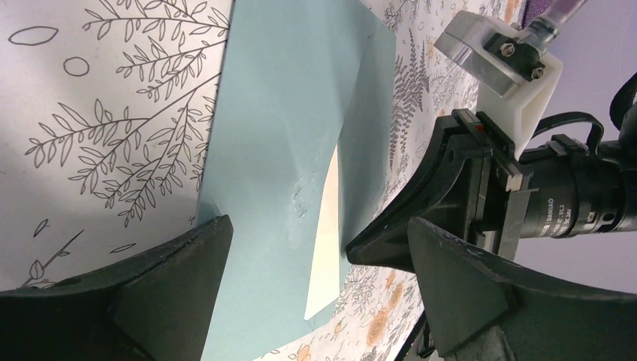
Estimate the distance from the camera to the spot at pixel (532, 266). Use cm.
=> 78.0 centimeters.
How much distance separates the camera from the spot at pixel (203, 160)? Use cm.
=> Somewhere near 13.7 centimeters.
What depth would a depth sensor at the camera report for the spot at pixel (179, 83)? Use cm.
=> 12.2 centimeters.
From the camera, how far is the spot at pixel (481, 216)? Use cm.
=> I'd say 18.8 centimeters.
